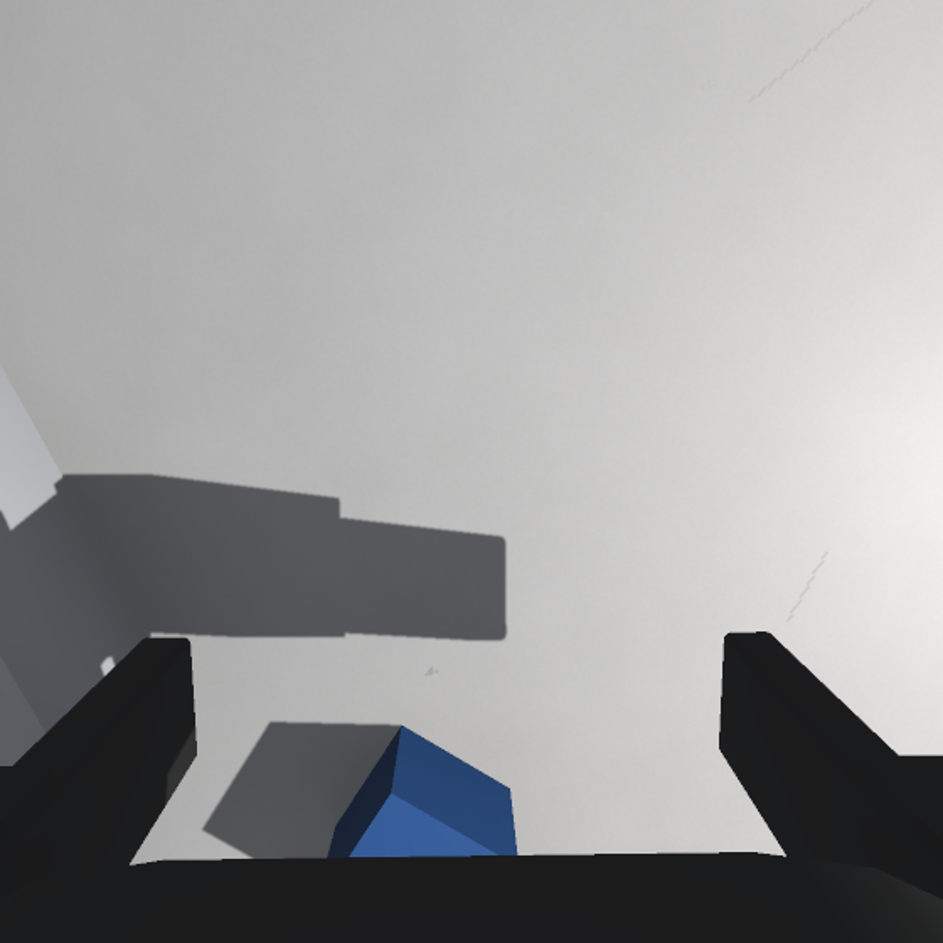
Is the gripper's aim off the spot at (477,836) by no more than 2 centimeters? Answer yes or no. no
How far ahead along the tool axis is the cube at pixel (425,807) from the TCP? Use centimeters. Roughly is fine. 2 centimeters
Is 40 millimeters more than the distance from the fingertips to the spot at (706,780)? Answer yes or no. no
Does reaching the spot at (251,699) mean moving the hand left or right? left
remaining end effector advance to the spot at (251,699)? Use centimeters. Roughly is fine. 5 centimeters
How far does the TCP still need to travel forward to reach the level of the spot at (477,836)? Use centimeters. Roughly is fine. 2 centimeters
